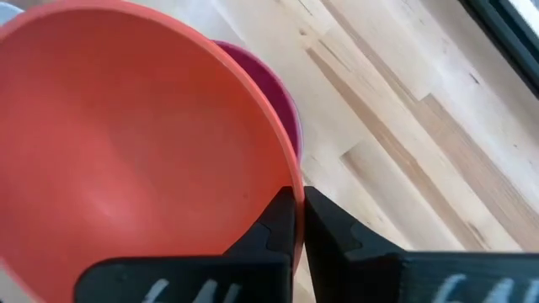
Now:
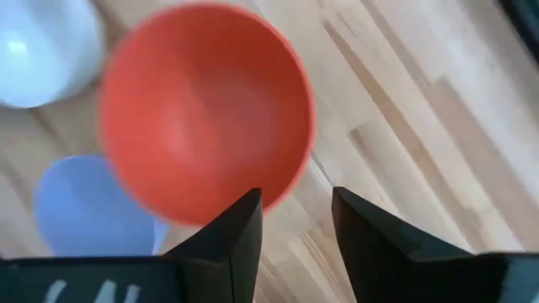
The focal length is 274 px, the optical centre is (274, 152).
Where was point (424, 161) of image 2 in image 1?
[420, 178]
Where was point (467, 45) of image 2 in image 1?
[450, 62]
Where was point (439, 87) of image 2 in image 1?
[426, 103]
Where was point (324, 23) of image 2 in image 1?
[308, 50]
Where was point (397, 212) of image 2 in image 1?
[397, 232]
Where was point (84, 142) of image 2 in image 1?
hidden
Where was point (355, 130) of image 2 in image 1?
[348, 154]
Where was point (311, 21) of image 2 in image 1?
[294, 49]
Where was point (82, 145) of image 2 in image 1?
hidden
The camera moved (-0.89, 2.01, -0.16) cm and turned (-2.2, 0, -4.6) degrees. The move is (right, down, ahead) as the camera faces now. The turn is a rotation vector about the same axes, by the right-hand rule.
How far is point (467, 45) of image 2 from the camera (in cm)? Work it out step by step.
Same point in image 1: (450, 62)
Lens distortion: small
Without the rotation = (450, 62) rotated by (2.2, 0, 4.6) degrees = (459, 65)
Disparity in y = 65 − 45 = 20 px
Pixels from centre = 65 − 152 = -87 px
Depth = (focal length × move down − pixels from centre × move ahead) / disparity = (274 × 2.01 − (-87) × (-0.16)) / 20 = (550.74 − 13.92) / 20 = 536.82 / 20 = 26.8 cm
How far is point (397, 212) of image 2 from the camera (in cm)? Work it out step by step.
Same point in image 1: (397, 232)
Lens distortion: small
Without the rotation = (397, 232) rotated by (2.2, 0, 4.6) degrees = (389, 230)
Disparity in y = 230 − 212 = 18 px
Pixels from centre = 230 − 152 = 78 px
Depth = (focal length × move down − pixels from centre × move ahead) / disparity = (274 × 2.01 − 78 × (-0.16)) / 18 = (550.74 − (-12.48)) / 18 = 563.22 / 18 = 31.3 cm
